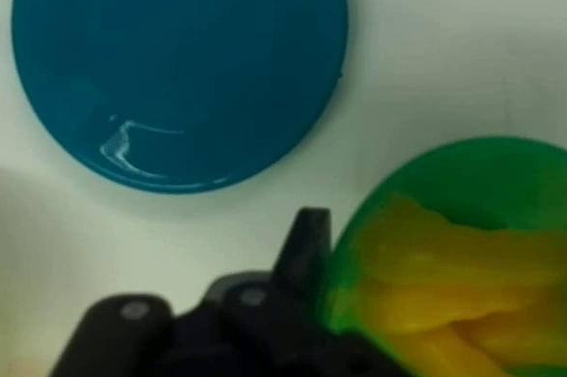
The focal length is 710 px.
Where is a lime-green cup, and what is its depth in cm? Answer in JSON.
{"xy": [505, 168], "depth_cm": 15.1}
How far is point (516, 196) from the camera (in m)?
0.15
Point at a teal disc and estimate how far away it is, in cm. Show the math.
Pixel: (178, 20)
Edges: (11, 23), (347, 23)
Size in pixels = 347 - 11 = 336 px
Physical size: about 9.8 cm
Depth = focal length * physical size / size in pixels = 710 * 9.8 / 336 = 20.7 cm
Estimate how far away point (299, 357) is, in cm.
9.7
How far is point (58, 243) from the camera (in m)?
0.21
